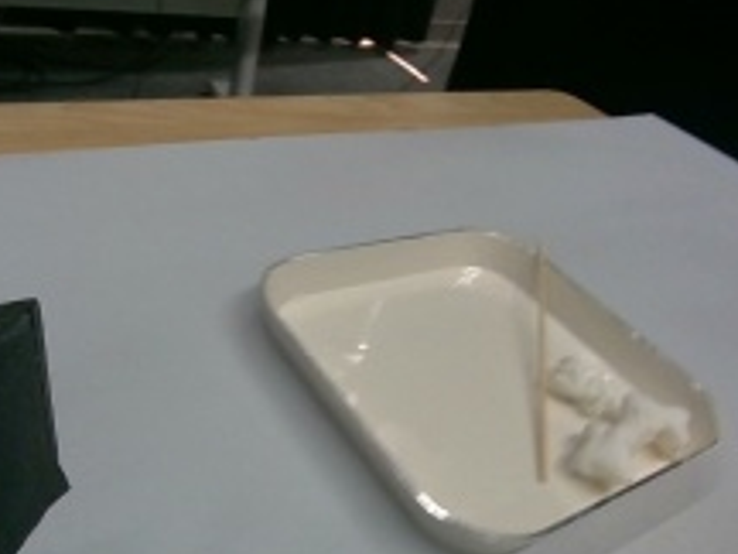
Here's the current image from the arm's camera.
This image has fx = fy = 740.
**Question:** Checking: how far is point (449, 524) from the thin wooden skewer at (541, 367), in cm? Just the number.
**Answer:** 11.5

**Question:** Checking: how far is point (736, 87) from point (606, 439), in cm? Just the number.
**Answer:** 86.6

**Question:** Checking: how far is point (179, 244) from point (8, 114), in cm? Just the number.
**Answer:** 17.8

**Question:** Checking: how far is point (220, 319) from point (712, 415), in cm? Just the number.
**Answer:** 20.0

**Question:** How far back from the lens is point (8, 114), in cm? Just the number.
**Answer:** 42.9

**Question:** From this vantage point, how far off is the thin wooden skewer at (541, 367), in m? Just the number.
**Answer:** 0.317

